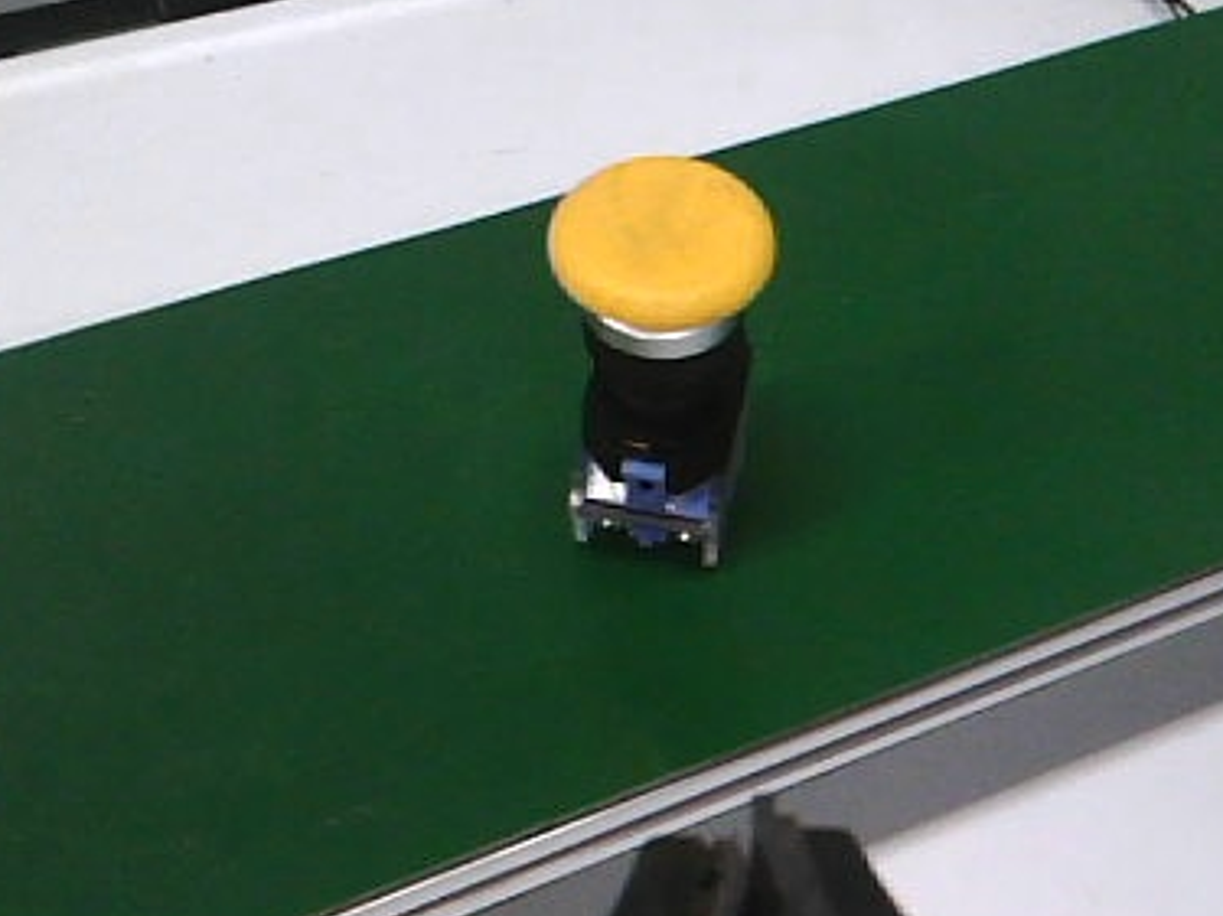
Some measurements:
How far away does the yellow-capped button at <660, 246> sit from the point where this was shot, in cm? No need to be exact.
Around 26 centimetres
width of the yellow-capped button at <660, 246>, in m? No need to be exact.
Around 0.04 metres
